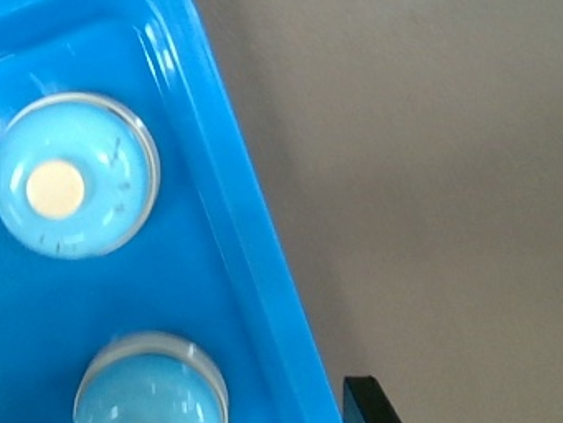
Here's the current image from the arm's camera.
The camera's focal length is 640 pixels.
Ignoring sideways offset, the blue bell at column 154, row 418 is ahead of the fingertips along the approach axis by 2.7 in.
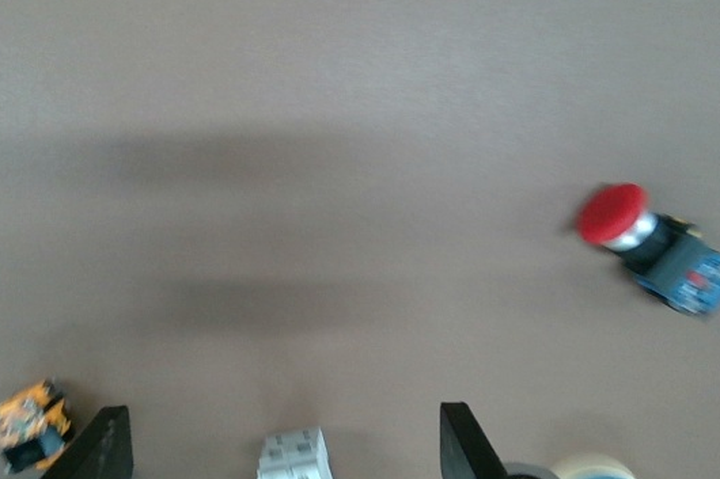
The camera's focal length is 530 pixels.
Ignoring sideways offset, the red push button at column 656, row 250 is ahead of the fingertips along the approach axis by 4.2 in.
